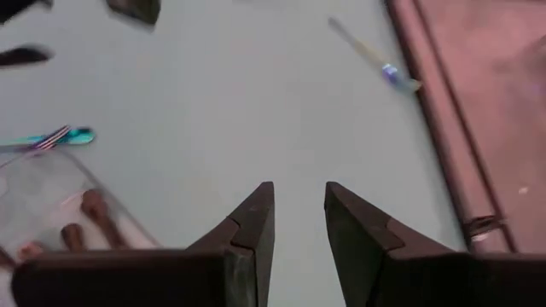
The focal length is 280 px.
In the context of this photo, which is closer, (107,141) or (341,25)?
(107,141)

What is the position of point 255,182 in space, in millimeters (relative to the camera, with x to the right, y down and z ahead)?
(-21, 42, 381)

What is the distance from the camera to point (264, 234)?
0.076 m

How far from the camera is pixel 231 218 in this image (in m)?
0.075

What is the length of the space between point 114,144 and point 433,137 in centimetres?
50.1

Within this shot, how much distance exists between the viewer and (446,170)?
1.533 ft

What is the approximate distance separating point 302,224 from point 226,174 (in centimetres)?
12.4

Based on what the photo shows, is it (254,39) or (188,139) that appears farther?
(254,39)

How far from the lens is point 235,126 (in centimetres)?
39.9

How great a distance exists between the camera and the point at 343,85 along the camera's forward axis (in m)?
0.475

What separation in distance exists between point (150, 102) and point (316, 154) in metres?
0.246

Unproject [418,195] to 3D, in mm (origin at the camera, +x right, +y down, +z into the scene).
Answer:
(236, 70, 443)

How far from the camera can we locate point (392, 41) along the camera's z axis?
54.2 centimetres

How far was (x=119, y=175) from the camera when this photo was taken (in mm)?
339

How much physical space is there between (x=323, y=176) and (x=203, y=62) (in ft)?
0.814

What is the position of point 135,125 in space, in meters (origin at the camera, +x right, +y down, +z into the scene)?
(-0.177, -0.034, 0.363)

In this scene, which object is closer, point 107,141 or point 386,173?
point 107,141

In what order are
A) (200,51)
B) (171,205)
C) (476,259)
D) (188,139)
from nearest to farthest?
1. (476,259)
2. (171,205)
3. (188,139)
4. (200,51)

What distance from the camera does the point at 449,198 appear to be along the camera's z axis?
0.458 m

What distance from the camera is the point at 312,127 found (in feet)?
1.420

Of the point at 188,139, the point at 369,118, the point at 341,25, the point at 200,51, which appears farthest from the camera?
the point at 341,25

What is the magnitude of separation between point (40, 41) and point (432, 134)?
2.009 feet

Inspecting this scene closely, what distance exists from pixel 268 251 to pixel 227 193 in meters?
0.285
